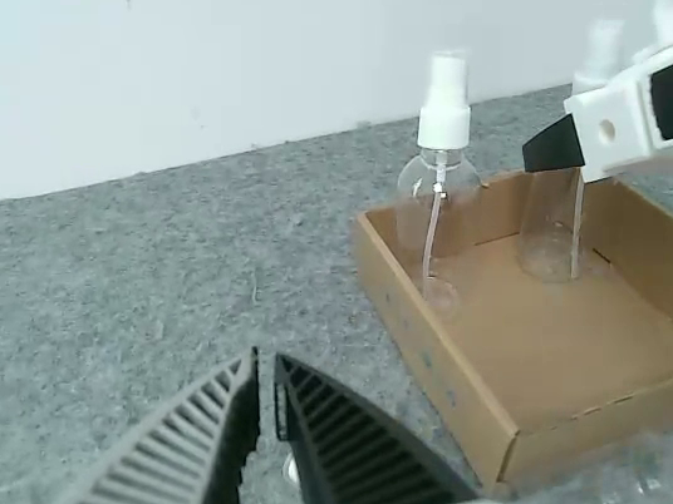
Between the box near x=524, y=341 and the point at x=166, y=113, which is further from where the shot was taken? the point at x=166, y=113
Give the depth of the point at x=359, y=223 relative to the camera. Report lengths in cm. 31.1 centimeters
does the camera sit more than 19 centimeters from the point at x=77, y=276 yes
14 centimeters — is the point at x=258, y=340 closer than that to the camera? no
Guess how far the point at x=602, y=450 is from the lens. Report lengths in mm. 251 millimeters
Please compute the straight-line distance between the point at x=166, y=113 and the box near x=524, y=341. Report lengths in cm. 31.5 centimeters
